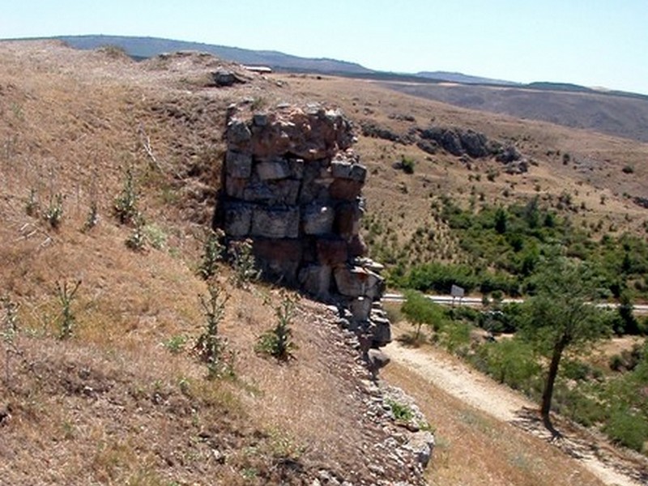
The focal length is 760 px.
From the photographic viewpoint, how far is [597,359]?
35781mm

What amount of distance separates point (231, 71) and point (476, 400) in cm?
1315

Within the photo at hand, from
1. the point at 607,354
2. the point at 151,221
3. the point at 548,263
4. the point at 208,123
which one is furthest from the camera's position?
the point at 607,354

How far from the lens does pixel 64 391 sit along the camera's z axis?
829 cm

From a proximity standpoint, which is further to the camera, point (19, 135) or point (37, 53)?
point (37, 53)

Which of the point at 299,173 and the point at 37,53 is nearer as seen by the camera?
the point at 299,173

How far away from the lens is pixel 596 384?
99.4ft

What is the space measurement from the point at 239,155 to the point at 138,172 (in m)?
2.31

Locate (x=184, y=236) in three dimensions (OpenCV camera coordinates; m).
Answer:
(-2.88, -0.14, 15.66)

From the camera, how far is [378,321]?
1691 centimetres

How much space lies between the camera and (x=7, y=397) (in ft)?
25.7

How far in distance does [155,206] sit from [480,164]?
5993 cm

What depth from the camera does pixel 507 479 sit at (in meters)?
14.1

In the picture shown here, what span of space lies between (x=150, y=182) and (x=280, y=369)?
7.32 metres

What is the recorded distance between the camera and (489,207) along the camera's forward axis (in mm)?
59750

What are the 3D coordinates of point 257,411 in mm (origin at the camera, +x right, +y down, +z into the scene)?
(-807, 2031, 9180)

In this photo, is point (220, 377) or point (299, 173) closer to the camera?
point (220, 377)

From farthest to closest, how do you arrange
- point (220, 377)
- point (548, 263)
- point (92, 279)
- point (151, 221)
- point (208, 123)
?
point (548, 263) > point (208, 123) > point (151, 221) > point (92, 279) > point (220, 377)

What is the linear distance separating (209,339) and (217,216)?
21.1 feet

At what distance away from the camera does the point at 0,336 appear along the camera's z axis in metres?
8.87

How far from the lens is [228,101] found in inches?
760

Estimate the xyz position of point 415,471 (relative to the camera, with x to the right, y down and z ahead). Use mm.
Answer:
(1234, 3099, 10289)

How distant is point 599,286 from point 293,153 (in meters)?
14.7
